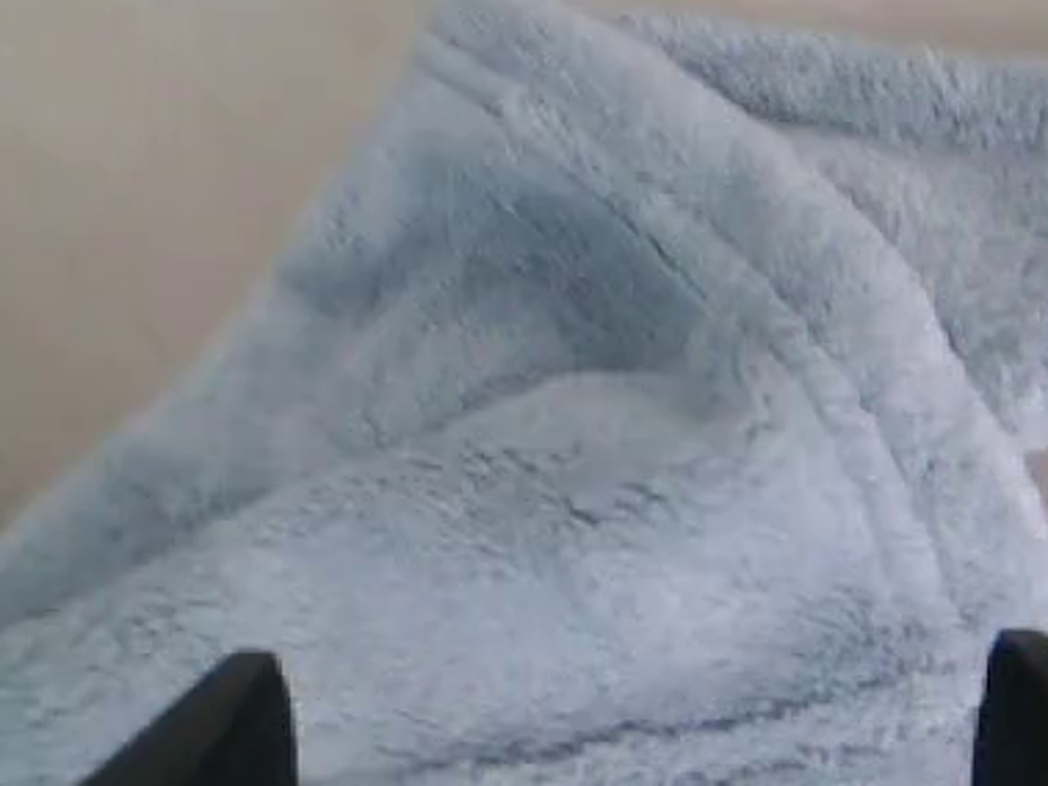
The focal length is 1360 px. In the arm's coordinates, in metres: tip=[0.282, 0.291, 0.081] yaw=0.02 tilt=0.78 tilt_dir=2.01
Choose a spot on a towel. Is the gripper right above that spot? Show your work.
Towel: pixel (665, 488)
Where the gripper would land: (797, 775)
Gap right in the image ≈ -0.012 m
Gap up in the image ≈ 0.034 m
Image right, in the arm's axes = (cos(yaw), sin(yaw)) = (cos(0.02), sin(0.02)) = (1.000, 0.020)
Image up, in the arm's axes = (-sin(yaw), cos(yaw)) = (-0.020, 1.000)
Move = gap right × image right + gap up × image up = -0.012 × (1.000, 0.020) + 0.034 × (-0.020, 1.000) = (-0.013, 0.034) m
New position = tip + move = (0.282, 0.291) + (-0.013, 0.034) = (0.269, 0.325) m
Length of the move = √((-0.013)² + 0.034²) = 0.036 m
Lined up (within 0.02 m)? 0.036 ≥ 0.02, so no
